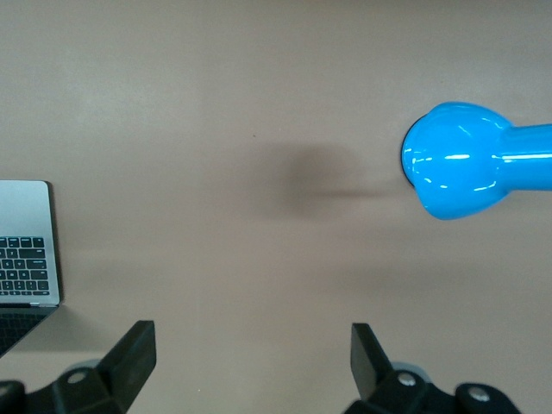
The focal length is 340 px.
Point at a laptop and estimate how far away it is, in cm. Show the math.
Pixel: (29, 266)
Edges: (30, 181), (30, 330)
Size in the image = 330 − 181 = 149 px
Physical size ≈ 23.0 cm
Depth = focal length × physical size ÷ size in the image = 340 × 23.0 ÷ 149 = 52.5 cm
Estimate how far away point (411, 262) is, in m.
0.579
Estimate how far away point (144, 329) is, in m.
0.138
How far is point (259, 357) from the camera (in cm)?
59.8
